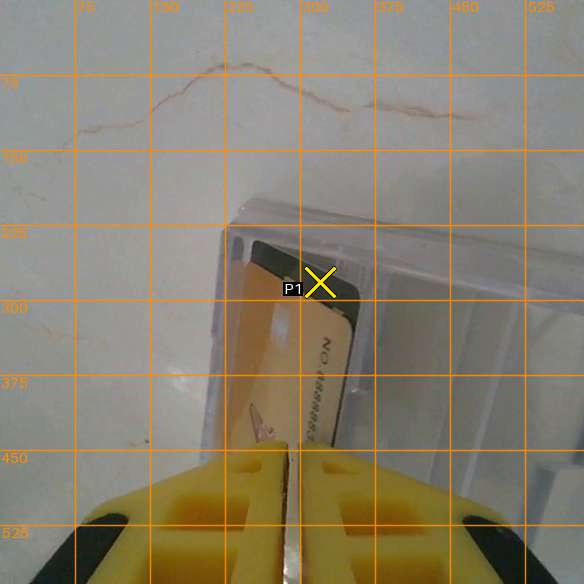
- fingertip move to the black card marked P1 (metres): right 0.007; up 0.019; forward 0.042
